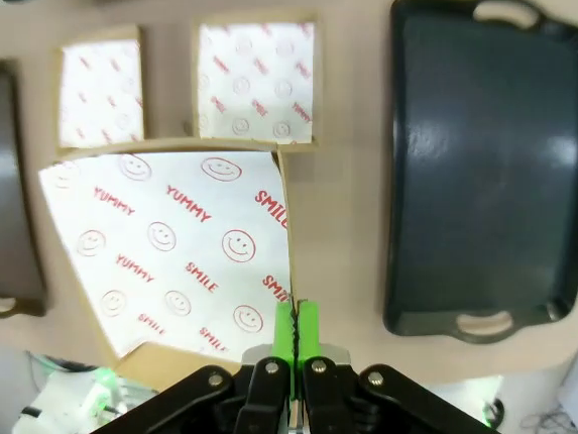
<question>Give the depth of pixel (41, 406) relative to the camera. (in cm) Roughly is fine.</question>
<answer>Approximately 55 centimetres.</answer>
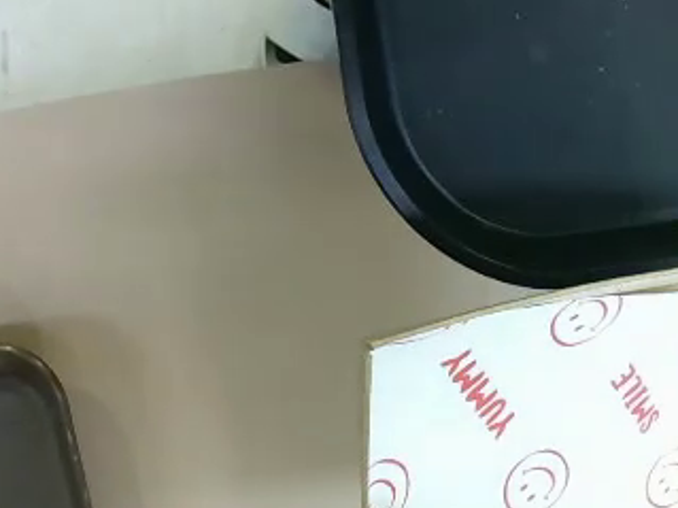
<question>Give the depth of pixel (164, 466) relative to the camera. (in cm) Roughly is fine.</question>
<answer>Approximately 35 centimetres.</answer>
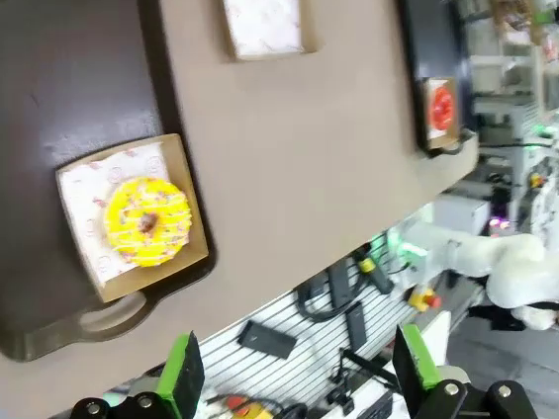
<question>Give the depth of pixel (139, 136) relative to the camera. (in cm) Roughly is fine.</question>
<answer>Approximately 36 centimetres.</answer>
